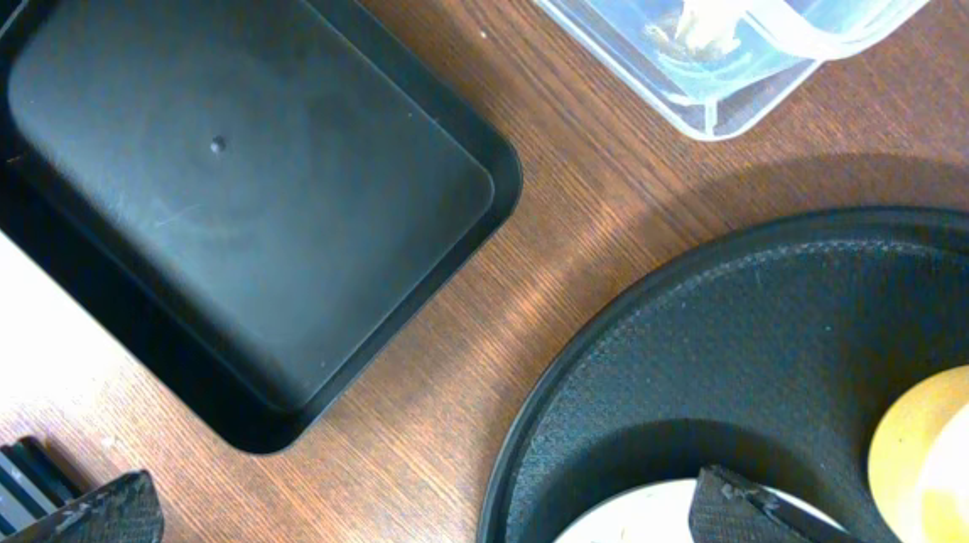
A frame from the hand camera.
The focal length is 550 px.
[request] Which direction, left or right, aligns the end effector with the shallow black tray located at (741, 365)?
[reply] Right
[request] After a 10 cm push forward along its pointing axis, is the end effector still shy of the shallow black tray located at (741, 365)?
[reply] Yes
